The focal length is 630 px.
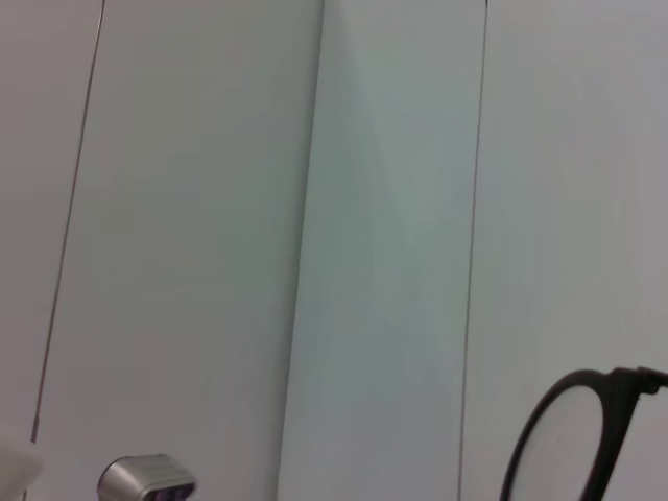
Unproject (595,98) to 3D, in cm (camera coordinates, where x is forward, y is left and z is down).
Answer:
(62.3, -24.8, -15.1)

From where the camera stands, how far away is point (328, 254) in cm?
98.7

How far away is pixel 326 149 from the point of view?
1033 millimetres

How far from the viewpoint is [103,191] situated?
89.8cm

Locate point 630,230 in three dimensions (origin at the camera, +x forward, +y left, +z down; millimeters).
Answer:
(584, -265, -21)

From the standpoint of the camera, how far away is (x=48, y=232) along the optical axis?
0.850 metres

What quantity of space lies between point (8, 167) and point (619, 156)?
72.6 centimetres

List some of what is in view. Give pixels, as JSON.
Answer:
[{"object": "black glasses", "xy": [585, 439]}]

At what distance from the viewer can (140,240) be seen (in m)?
0.925

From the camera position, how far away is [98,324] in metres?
0.883

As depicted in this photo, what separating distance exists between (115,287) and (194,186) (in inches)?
7.64

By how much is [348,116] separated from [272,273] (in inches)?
11.14

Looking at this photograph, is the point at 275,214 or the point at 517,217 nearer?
the point at 517,217

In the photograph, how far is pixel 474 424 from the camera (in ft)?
2.327

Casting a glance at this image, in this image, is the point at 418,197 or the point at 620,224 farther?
the point at 418,197

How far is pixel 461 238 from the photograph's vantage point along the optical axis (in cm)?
76.2

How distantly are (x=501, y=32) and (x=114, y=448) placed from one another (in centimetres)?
74.6

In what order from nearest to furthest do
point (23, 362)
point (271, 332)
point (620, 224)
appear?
point (620, 224) → point (23, 362) → point (271, 332)
